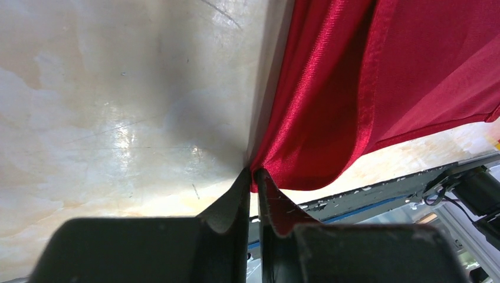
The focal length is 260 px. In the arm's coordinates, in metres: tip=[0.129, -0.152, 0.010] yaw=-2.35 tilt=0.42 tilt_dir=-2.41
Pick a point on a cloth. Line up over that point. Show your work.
Cloth: at (390, 76)
Going straight down, the gripper lands at: (252, 170)
Error right in the picture ≈ 0.075 m
Error up in the picture ≈ 0.049 m
Picture right, in the arm's axes = (cos(yaw), sin(yaw)) = (cos(-2.35), sin(-2.35)) = (-0.703, -0.711)
Picture up, in the arm's axes = (-sin(yaw), cos(yaw)) = (0.711, -0.703)
Move = error right × picture right + error up × picture up = 0.075 × (-0.703, -0.711) + 0.049 × (0.711, -0.703) = (-0.018, -0.088) m
Goal = tip + move = (0.129, -0.152) + (-0.018, -0.088) = (0.111, -0.240) m
Length of the move = √((-0.018)² + (-0.088)²) = 0.090 m
Already lined up (within 0.02 m)? 0.090 ≥ 0.02, so no
